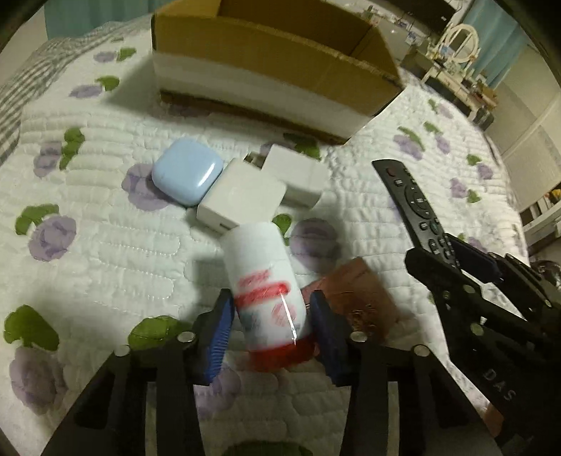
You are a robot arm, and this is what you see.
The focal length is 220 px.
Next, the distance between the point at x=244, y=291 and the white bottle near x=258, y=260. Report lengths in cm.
About 1.6 cm
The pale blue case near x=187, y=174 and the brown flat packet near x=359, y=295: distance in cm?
About 15.5 cm
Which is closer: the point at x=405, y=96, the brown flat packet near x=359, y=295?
The brown flat packet near x=359, y=295
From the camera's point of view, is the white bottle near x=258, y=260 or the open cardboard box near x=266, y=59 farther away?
The open cardboard box
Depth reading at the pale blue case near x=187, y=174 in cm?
About 14.6 cm
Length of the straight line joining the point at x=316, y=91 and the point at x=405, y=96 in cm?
About 28.4 cm
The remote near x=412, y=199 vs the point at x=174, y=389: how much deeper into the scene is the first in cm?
About 8.3 cm
